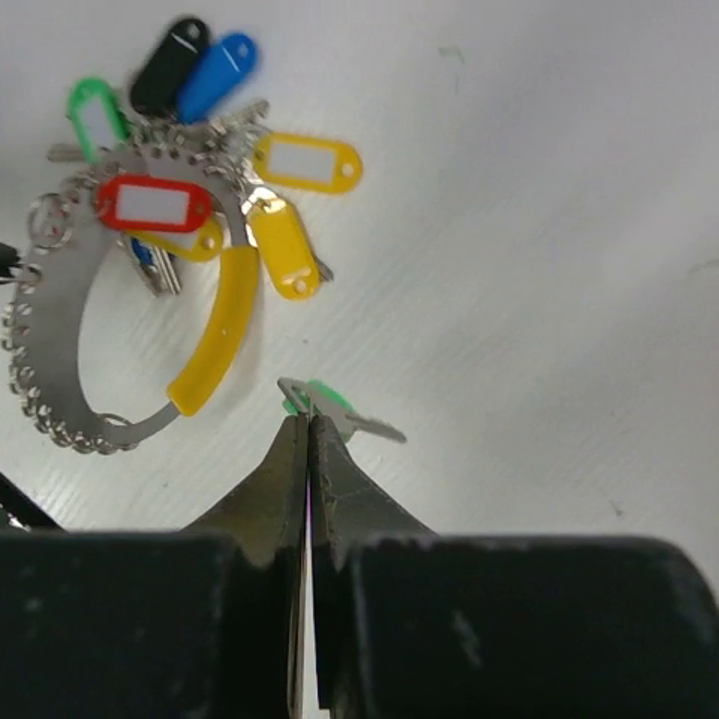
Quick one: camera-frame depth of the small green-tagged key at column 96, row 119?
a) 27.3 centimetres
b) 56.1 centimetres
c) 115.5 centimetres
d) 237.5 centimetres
a
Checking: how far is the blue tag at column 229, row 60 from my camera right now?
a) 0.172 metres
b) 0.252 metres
b
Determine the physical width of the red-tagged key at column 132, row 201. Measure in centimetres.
2.2 centimetres
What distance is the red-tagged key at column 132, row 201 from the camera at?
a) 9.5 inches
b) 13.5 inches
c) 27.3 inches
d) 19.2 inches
a
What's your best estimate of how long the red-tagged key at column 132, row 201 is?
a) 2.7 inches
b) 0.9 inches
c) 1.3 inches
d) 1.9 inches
d
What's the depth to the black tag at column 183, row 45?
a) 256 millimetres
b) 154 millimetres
a
